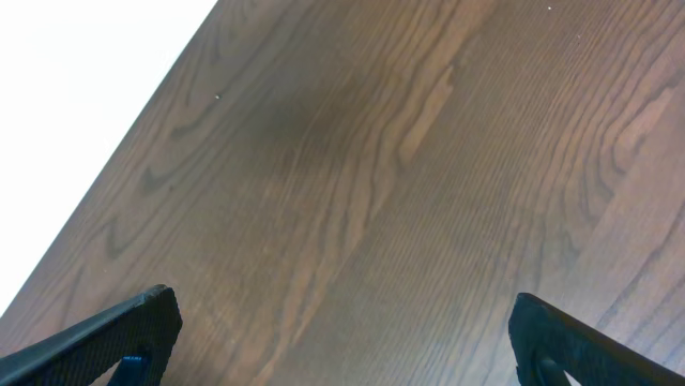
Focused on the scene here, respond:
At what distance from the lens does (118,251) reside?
17.37 inches

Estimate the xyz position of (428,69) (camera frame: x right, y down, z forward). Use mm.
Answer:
(100, -137, 389)

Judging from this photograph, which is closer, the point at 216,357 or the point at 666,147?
the point at 666,147

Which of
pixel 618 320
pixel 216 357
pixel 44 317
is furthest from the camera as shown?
pixel 44 317

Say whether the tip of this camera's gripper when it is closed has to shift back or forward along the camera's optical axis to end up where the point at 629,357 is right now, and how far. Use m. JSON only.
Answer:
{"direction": "back", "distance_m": 0.034}

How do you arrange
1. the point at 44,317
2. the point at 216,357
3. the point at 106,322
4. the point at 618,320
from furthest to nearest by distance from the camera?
1. the point at 44,317
2. the point at 216,357
3. the point at 618,320
4. the point at 106,322

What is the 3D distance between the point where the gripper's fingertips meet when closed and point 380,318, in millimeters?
269

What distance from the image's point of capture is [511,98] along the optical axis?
1.181ft

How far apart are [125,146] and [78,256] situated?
0.158 m

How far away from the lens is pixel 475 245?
1.108 ft

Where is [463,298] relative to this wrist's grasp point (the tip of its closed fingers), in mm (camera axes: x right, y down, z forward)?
(119, 67, 235)

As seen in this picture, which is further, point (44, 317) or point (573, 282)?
point (44, 317)

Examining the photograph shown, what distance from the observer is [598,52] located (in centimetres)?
34.8

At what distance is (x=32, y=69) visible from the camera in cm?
34.7

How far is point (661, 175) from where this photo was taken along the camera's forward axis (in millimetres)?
311

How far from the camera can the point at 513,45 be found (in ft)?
1.218

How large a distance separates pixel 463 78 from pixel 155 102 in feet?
1.325

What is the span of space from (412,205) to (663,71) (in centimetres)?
26.8

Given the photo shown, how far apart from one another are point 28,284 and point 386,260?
0.485 metres

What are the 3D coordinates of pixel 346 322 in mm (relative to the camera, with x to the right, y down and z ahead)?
(7, 132, 352)

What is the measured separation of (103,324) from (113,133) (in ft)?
1.576

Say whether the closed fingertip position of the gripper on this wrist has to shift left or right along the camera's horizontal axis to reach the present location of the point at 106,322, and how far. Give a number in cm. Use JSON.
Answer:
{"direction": "left", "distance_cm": 4.7}

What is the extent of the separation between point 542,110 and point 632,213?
0.406 feet

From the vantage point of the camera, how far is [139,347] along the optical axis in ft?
0.264

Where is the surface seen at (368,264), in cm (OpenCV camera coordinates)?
(3.0, 7.5, 36.0)

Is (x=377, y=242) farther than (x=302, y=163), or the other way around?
(x=302, y=163)

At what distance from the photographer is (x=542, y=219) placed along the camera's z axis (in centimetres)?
32.8
